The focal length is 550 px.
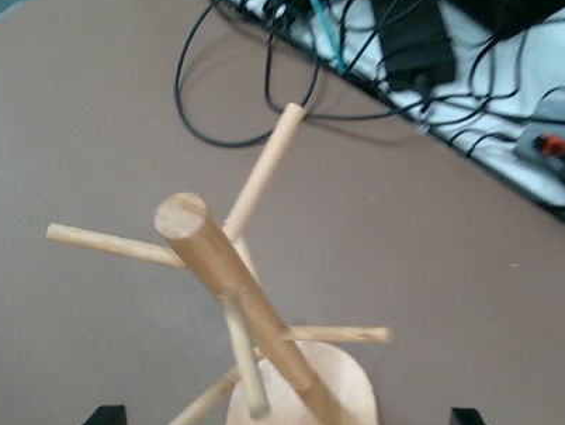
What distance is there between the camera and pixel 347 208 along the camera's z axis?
1.866 ft

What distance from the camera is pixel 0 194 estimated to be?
687mm

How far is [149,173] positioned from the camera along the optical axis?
0.65 m

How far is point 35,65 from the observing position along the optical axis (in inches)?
31.65

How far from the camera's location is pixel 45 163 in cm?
69.8

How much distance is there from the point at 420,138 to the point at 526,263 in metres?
0.18

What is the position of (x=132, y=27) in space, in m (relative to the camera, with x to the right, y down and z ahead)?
(-0.212, -0.264, 0.803)

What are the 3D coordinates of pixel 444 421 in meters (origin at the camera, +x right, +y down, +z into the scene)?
(0.135, 0.174, 0.438)

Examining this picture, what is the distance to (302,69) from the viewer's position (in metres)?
0.69

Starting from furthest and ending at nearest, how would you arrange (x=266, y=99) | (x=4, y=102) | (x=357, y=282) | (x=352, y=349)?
1. (x=4, y=102)
2. (x=266, y=99)
3. (x=357, y=282)
4. (x=352, y=349)

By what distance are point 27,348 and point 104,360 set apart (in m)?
0.09

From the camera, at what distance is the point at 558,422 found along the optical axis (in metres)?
0.42

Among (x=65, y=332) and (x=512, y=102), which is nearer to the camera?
(x=65, y=332)

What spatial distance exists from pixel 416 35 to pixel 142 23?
1.299ft

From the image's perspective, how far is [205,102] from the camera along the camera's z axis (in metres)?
0.69

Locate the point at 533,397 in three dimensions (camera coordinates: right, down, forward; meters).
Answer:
(0.208, 0.154, 0.432)

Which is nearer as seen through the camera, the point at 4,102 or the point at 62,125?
the point at 62,125

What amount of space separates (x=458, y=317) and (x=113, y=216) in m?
0.39

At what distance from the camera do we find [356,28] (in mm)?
700

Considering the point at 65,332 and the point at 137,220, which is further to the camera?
the point at 137,220

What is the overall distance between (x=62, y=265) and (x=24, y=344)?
0.09 meters

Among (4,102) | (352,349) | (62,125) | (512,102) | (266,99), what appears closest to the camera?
(352,349)

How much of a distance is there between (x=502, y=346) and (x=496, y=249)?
0.10 metres
